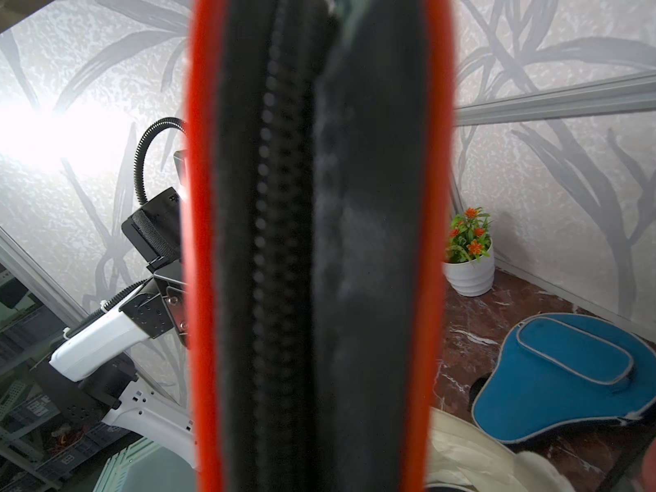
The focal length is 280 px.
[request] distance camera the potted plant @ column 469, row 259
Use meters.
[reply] about 0.653 m
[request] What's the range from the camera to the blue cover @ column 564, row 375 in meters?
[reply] about 0.461 m
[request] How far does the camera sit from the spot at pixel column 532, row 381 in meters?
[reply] about 0.477 m
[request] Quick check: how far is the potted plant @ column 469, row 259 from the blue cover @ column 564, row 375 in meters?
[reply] about 0.258 m
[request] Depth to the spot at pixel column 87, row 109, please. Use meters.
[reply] about 0.562 m
